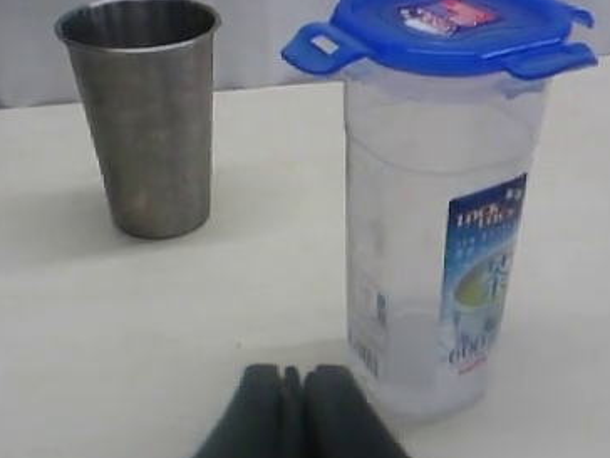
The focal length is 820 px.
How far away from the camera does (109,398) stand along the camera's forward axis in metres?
0.386

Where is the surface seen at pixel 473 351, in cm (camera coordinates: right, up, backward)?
(7.2, -5.2, -35.2)

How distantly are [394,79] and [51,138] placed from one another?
41.1 centimetres

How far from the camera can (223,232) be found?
0.506m

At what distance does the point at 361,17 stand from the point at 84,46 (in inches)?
7.47

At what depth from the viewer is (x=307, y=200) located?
538 mm

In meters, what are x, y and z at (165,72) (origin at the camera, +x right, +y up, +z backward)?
(-0.073, 0.081, -0.432)

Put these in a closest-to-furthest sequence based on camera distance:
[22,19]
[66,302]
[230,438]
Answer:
[230,438]
[66,302]
[22,19]

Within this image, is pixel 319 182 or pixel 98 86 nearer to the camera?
pixel 98 86

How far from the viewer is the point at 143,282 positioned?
464 millimetres

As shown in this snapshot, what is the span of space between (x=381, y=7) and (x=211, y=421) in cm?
19.4

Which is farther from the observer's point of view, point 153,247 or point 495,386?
point 153,247

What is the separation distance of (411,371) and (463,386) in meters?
0.029

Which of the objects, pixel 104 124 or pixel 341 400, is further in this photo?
pixel 104 124

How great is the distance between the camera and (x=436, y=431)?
365 mm

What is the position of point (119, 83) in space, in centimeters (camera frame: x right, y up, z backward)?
(-9.6, 7.6, -43.2)

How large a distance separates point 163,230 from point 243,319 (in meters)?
0.092

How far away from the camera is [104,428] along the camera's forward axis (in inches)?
14.55

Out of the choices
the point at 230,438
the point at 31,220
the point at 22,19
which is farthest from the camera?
the point at 22,19

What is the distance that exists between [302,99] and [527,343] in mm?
328

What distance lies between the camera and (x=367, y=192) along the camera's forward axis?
0.315 metres

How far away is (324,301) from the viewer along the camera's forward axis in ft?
1.465

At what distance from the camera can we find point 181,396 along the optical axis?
386 millimetres
